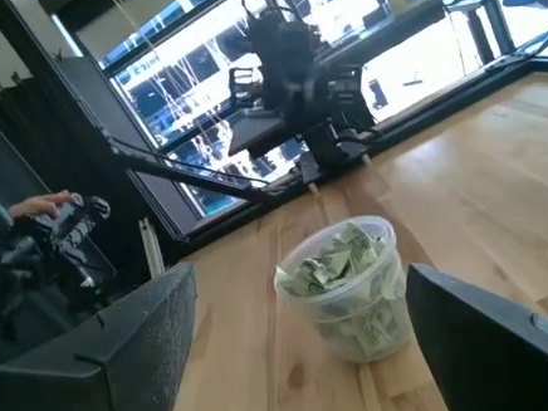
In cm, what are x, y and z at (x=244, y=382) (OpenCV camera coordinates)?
(-2.8, 16.7, 38.1)

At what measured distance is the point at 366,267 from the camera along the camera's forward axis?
0.30 metres

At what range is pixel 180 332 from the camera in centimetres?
9.1

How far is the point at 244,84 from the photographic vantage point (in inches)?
22.64

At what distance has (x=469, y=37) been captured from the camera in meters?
2.41

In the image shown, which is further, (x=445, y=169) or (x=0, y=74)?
(x=0, y=74)

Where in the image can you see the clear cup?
(363, 321)

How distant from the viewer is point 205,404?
0.38 metres

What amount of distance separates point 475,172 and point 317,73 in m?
0.24

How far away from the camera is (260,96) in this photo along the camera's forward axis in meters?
0.58

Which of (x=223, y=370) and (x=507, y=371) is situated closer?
(x=507, y=371)

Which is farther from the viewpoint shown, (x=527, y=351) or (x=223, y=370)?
(x=223, y=370)

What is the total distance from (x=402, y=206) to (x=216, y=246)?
35.9 cm

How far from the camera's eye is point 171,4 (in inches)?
93.30

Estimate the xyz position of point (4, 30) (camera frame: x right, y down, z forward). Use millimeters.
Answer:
(-438, -284, 650)

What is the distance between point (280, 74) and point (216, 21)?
7.241 ft

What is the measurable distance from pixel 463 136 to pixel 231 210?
0.41 meters

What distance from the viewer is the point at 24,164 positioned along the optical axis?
1.35 m
